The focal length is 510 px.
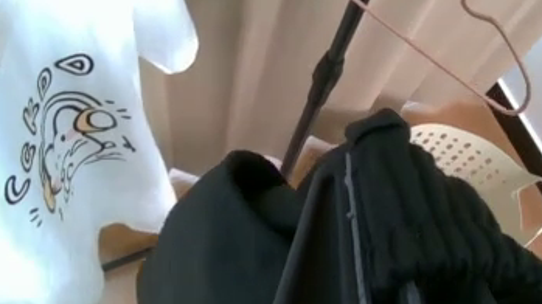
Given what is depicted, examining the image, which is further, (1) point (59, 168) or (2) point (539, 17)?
(2) point (539, 17)

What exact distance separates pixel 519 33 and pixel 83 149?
1.176 m

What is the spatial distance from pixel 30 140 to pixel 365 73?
83.3 cm

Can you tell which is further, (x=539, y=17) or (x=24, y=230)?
(x=539, y=17)

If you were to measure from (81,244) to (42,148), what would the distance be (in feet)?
0.844

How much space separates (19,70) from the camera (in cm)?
45.0

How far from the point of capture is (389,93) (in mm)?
1398

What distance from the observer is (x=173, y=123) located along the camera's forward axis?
111.0 cm

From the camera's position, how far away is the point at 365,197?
0.112m

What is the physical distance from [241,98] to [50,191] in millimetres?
490

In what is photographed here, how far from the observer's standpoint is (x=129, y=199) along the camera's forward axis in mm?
842

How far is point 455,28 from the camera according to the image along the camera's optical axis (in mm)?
1163

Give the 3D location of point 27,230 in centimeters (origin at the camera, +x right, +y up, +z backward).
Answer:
(-24.9, -8.2, -54.7)

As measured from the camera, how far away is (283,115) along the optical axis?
4.089ft

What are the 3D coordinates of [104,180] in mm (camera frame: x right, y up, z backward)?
(-237, -44, -766)

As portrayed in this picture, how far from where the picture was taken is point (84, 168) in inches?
28.51

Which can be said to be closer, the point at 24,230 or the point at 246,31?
the point at 24,230

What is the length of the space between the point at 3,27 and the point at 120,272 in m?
0.974

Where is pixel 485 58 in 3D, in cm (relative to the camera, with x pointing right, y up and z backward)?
(61.4, 26.9, -140.7)

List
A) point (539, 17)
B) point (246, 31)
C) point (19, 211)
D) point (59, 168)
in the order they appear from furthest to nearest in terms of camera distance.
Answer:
point (539, 17) > point (246, 31) > point (59, 168) > point (19, 211)

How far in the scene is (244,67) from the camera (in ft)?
2.996

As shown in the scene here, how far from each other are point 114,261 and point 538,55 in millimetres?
1313

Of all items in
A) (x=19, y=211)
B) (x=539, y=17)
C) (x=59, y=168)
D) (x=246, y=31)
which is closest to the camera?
(x=19, y=211)
